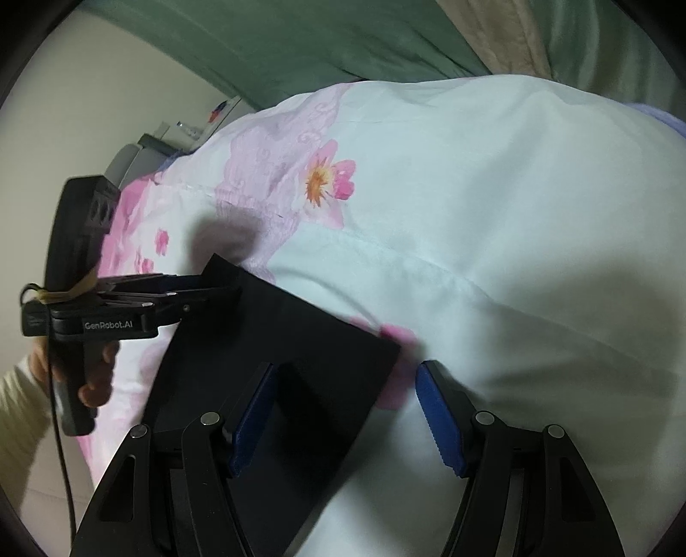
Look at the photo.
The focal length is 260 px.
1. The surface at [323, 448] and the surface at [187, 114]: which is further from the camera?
Measured from the camera, the farther of the surface at [323, 448] and the surface at [187, 114] is the surface at [187, 114].
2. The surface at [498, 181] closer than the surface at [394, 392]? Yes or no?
yes
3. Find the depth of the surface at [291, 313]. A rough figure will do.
The surface at [291, 313] appears at a camera distance of 14 cm.
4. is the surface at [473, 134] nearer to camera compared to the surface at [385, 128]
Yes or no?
yes
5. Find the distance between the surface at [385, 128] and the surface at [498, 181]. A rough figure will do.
The surface at [498, 181] lies at a distance from the surface at [385, 128] of about 6 cm.
